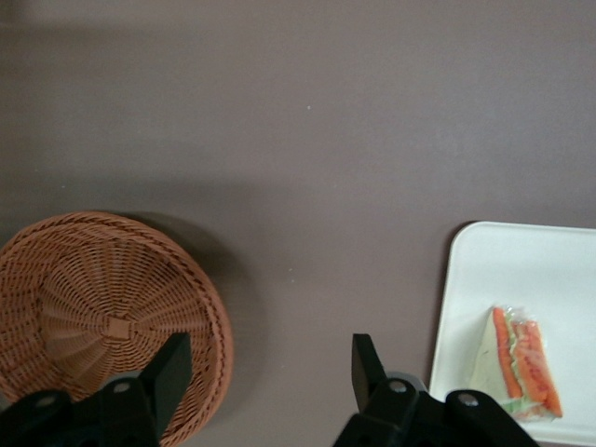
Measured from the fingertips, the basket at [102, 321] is 35.6 cm away.
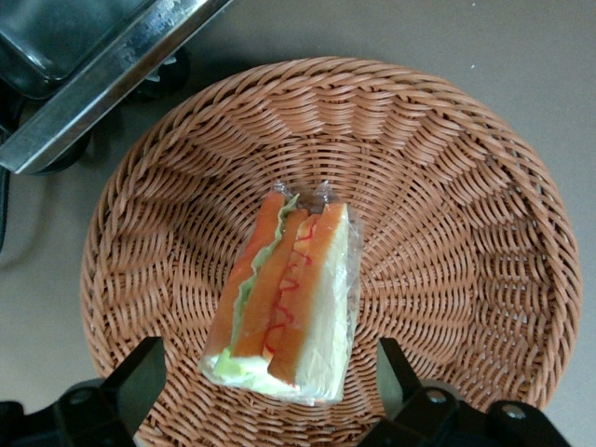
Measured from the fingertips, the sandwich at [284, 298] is 2.4 cm away.
